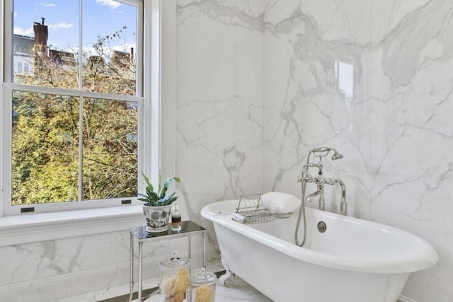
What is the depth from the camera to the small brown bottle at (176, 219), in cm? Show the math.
Edges: (175, 203), (176, 232)
Physical span across the line of sight ≈ 18.6 cm
Span in pixels = √((176 − 175)² + (232 − 203)²) = 29 px
Focal length ≈ 290 px
Distance = focal length × physical span / span in pixels = 290 × 18.6 / 29 = 186.0 cm
